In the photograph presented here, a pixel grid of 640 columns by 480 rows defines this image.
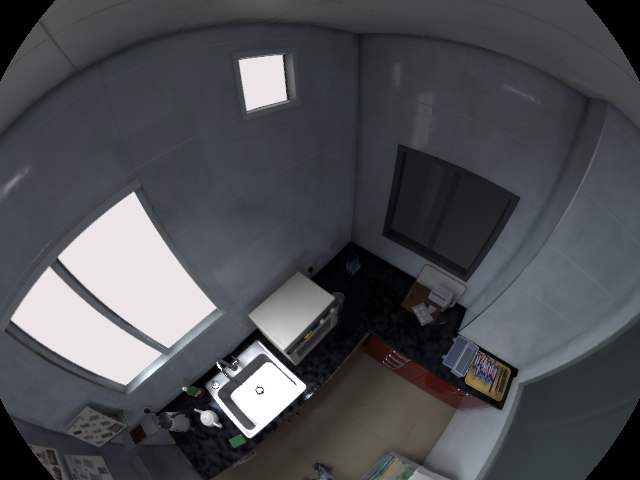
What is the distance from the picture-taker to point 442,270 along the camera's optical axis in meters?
1.41

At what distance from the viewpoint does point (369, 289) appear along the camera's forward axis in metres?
1.66

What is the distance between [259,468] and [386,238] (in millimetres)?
2474

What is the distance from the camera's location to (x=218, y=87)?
0.53 m

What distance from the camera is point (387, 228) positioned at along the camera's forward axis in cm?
157.3

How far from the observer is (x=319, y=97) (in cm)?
88.5

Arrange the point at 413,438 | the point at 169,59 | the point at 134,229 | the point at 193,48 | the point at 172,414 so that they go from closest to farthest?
the point at 169,59, the point at 193,48, the point at 134,229, the point at 172,414, the point at 413,438

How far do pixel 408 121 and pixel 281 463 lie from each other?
2.85 m

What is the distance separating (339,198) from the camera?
4.838ft

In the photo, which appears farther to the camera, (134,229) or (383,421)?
(383,421)

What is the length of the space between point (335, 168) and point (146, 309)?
1.28 metres

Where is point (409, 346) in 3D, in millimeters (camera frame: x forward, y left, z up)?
(1300, -631, -750)

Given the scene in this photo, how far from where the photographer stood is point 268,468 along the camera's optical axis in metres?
1.15

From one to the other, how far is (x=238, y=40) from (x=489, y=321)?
6.204 feet

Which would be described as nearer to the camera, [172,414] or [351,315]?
[172,414]

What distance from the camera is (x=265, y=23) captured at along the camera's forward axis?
48.2 cm

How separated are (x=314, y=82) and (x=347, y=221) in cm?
112.3

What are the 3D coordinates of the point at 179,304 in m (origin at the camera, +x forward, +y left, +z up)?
(0.869, 0.690, -0.317)

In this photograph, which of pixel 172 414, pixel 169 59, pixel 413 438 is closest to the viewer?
pixel 169 59

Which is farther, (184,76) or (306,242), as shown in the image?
(306,242)

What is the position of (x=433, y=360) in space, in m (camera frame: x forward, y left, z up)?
(1.199, -0.795, -0.844)

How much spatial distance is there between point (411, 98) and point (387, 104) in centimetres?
15.3

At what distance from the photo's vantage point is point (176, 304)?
2.802ft
